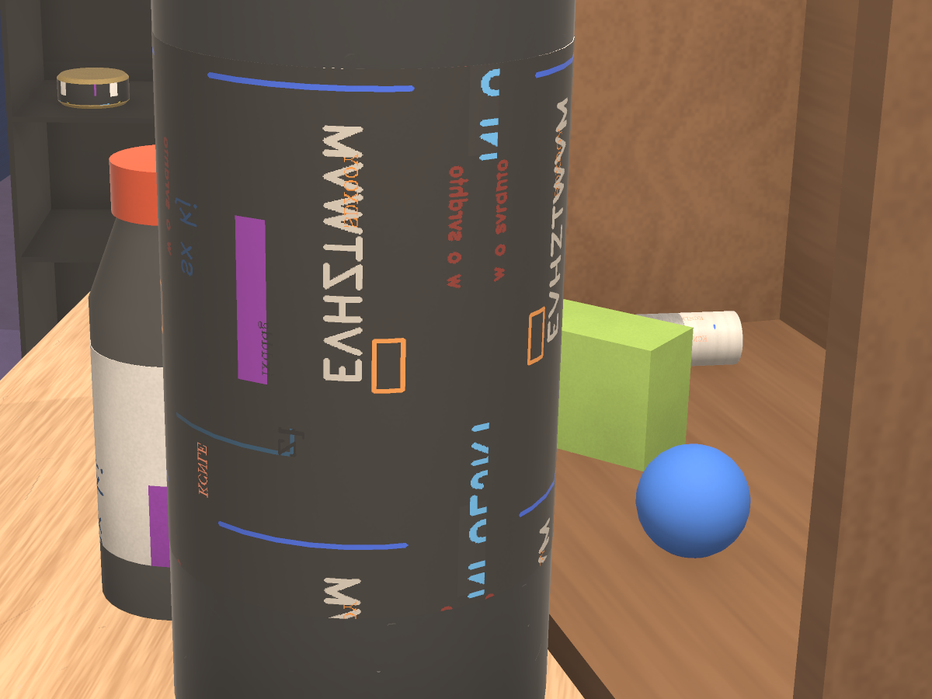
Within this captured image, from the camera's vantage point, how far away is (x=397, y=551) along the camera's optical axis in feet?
1.22

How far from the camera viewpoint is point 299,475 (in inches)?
14.45

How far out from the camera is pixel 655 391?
0.53m

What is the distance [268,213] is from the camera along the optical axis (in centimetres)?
35.1

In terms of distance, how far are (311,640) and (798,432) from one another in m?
0.23

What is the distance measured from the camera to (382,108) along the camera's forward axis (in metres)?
0.34

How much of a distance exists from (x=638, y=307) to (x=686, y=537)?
0.644 ft

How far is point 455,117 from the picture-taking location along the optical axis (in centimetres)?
34.6

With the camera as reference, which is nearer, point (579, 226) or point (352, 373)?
point (352, 373)

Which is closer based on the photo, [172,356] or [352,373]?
[352,373]

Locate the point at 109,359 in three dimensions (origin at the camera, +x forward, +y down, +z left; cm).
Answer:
(44.0, 0.3, 8.7)

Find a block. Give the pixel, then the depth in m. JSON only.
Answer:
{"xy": [622, 384], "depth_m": 0.526}

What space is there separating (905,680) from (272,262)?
142 mm

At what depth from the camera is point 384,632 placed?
0.38 m

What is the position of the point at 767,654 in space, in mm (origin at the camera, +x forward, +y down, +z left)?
(428, 72, -71)

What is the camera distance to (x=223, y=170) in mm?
353

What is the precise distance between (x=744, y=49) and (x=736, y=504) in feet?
0.72

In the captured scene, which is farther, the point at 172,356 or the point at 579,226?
the point at 579,226
